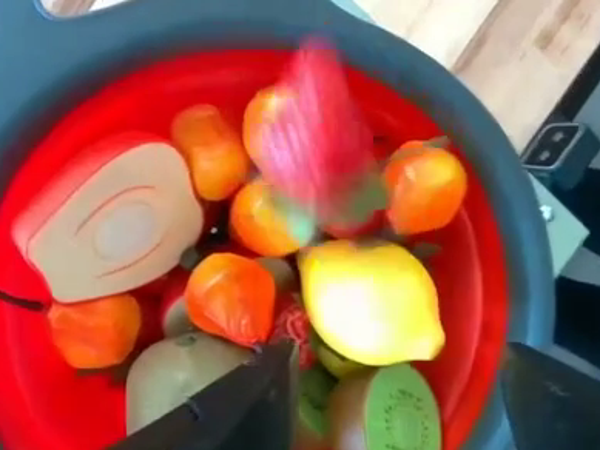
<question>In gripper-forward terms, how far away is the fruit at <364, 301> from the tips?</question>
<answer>Roughly 57 millimeters.</answer>
